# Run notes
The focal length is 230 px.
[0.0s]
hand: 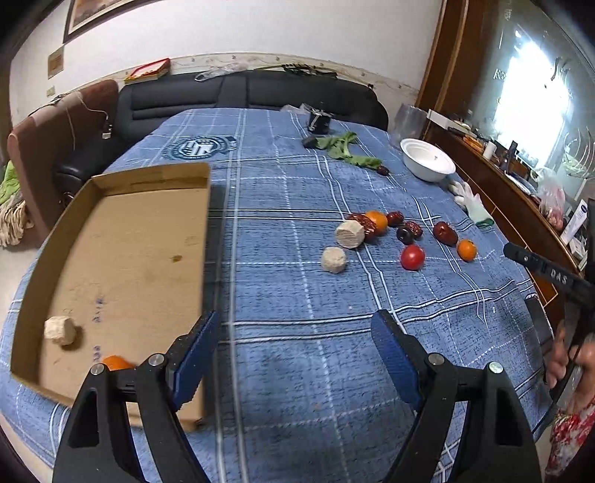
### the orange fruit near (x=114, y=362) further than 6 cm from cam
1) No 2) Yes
2)

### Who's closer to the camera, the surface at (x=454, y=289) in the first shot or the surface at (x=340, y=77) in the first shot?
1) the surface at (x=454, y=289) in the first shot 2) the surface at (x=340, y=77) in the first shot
1)

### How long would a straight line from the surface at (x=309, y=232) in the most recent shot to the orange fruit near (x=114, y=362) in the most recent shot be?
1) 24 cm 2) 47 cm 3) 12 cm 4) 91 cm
1)

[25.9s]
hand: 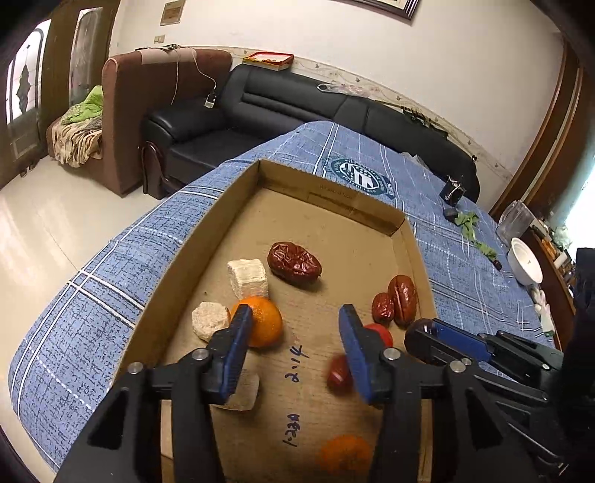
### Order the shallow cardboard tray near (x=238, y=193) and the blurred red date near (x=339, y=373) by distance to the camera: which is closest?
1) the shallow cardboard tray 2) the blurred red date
2)

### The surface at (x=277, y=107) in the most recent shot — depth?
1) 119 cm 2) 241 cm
1)

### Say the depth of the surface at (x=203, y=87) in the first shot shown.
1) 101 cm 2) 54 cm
1)

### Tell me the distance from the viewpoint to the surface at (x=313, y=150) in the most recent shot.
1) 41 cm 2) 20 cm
1)

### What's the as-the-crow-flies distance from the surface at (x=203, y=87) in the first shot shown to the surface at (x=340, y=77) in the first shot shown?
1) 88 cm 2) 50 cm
1)

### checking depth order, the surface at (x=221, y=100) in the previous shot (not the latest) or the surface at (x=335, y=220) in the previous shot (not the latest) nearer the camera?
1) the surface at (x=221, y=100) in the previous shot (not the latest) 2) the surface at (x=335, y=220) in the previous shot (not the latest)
2)

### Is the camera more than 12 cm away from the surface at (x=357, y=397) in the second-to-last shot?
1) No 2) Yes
2)

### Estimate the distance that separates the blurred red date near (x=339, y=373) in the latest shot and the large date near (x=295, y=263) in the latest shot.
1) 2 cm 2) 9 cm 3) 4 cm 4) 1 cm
2)

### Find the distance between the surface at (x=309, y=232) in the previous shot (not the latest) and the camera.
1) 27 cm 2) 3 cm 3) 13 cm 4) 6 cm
1)

